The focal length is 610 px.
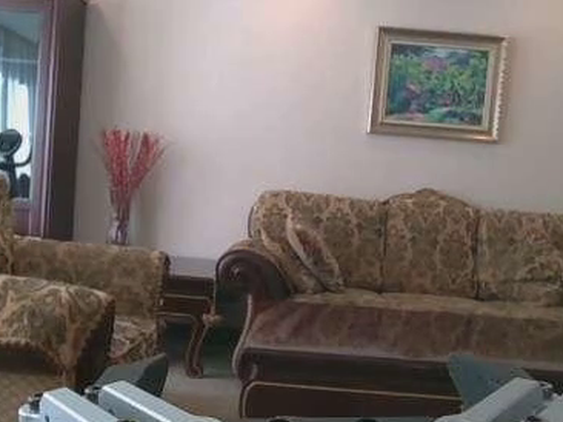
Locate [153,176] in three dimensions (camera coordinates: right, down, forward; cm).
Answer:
(-79.5, -21.3, 377.3)

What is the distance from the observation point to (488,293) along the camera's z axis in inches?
131.08

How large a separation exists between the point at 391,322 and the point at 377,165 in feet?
5.69

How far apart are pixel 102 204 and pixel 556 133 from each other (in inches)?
111.46

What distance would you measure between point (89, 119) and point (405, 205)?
1996mm

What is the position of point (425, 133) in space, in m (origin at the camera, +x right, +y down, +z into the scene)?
(0.883, -0.475, 3.739)

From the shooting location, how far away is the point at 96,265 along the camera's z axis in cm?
231.8

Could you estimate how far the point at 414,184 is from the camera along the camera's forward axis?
3.75m

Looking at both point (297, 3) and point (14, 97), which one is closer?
point (14, 97)

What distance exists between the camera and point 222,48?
3762 millimetres

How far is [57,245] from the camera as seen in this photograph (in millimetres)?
2367

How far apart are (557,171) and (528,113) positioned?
401mm

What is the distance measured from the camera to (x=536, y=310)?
3087mm

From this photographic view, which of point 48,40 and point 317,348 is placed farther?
point 48,40

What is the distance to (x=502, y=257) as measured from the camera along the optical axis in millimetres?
3367

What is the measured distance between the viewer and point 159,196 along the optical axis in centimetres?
377.2

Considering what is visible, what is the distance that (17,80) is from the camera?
342.2 cm

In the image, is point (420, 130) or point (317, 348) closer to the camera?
point (317, 348)

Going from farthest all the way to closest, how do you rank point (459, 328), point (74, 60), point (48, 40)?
point (74, 60) → point (48, 40) → point (459, 328)

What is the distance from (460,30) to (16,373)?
3.25m

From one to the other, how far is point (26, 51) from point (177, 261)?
1446 mm

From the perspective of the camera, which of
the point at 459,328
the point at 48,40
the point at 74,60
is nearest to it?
the point at 459,328

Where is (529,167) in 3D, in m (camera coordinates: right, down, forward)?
(1.525, -0.268, 3.727)
